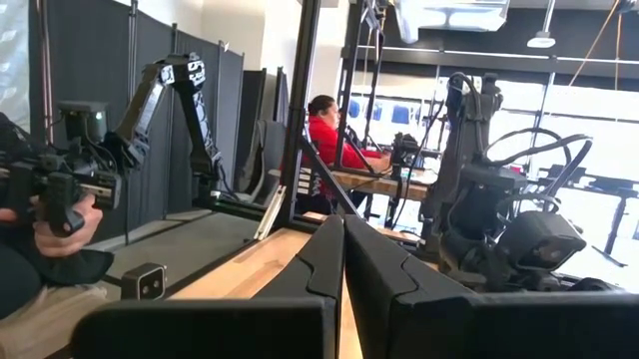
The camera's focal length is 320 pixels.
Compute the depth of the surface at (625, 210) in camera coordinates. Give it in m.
3.334 metres
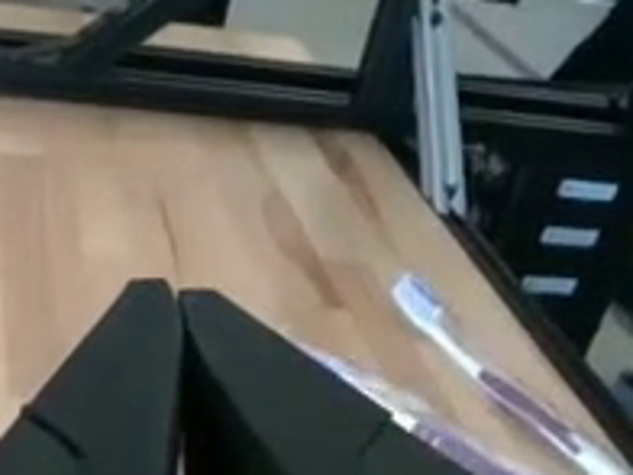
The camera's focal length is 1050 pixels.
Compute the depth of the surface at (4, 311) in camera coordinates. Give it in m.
0.472 metres
